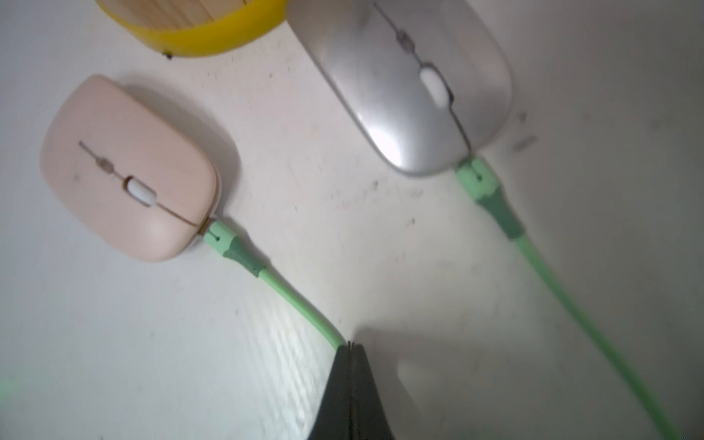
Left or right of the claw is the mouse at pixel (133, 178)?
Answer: The mouse at pixel (133, 178)? left.
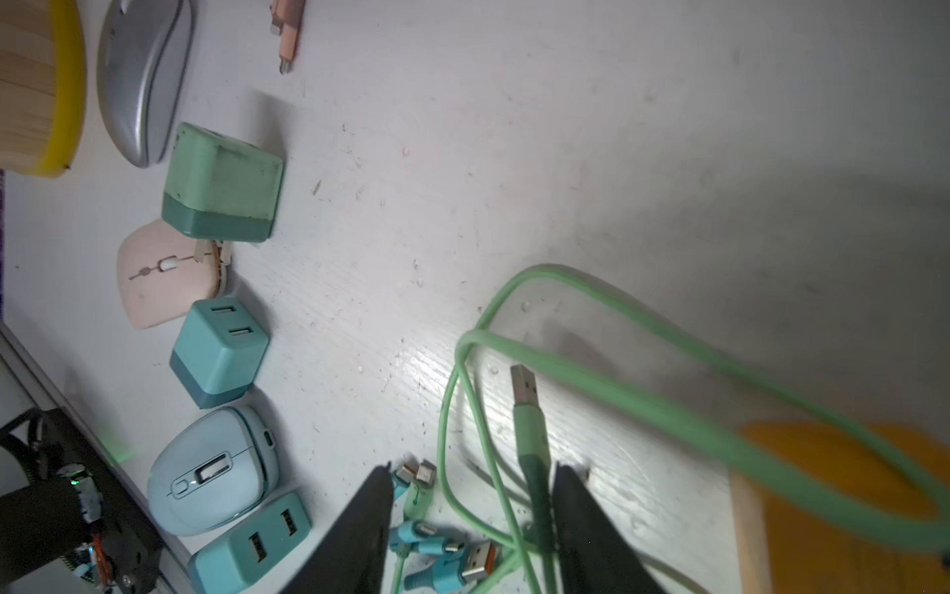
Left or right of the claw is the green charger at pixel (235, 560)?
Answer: The green charger at pixel (235, 560)? left.
